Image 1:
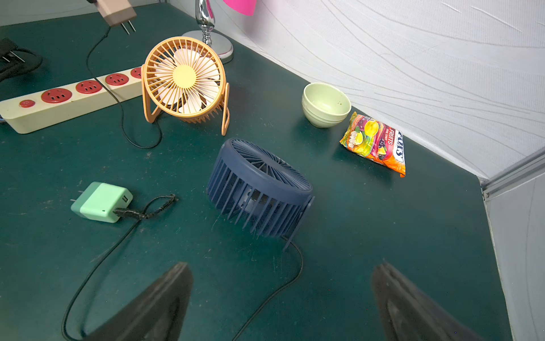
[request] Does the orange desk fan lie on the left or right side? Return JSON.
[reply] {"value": "left"}
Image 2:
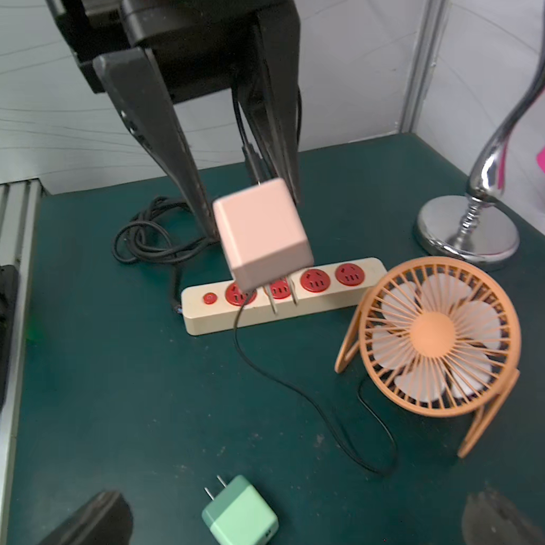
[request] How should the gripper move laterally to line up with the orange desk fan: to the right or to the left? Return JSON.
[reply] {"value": "right"}
